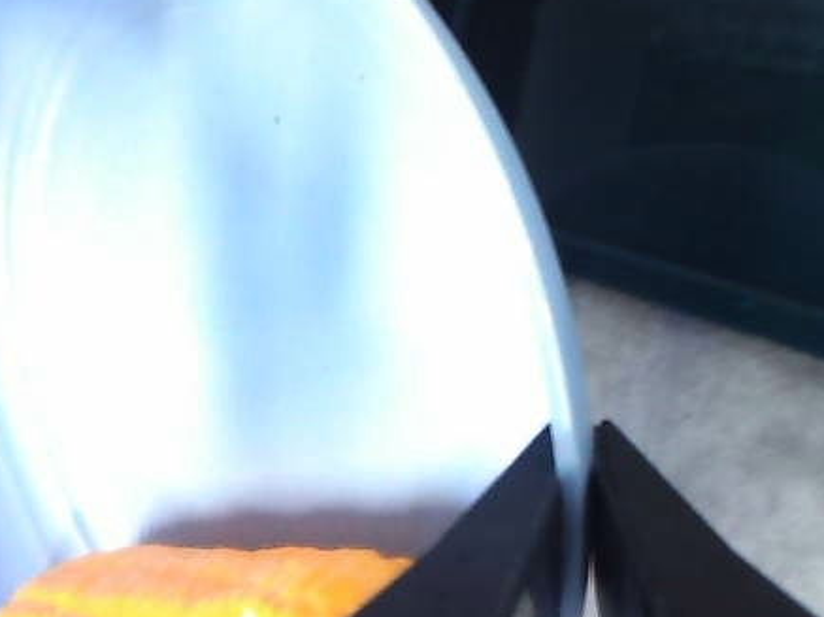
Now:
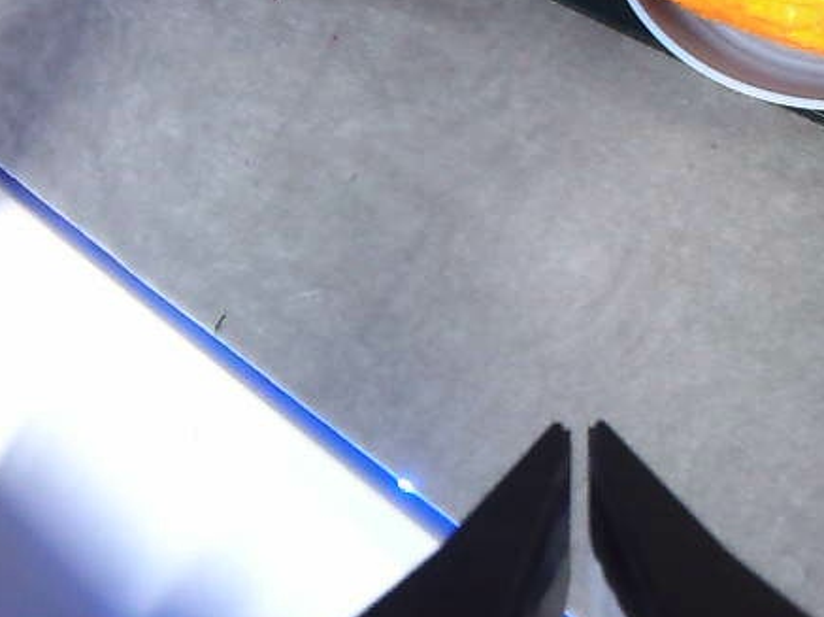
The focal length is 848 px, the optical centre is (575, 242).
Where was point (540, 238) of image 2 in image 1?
hidden
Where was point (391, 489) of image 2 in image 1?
out of view
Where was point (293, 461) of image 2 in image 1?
out of view
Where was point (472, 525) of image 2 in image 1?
on the gripper
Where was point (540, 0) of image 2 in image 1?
hidden
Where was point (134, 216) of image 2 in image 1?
hidden
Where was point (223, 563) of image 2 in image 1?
out of view
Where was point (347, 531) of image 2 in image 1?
out of view
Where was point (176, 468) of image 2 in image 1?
out of view
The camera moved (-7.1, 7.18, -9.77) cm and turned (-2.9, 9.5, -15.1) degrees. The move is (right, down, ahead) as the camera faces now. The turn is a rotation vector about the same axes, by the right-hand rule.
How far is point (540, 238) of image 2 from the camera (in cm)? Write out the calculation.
Same point in image 1: hidden, so can't triangulate
Estimated depth: about 34.0 cm
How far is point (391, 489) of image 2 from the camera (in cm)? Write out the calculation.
Same point in image 1: out of view, so can't triangulate
Estimated depth: about 34.3 cm
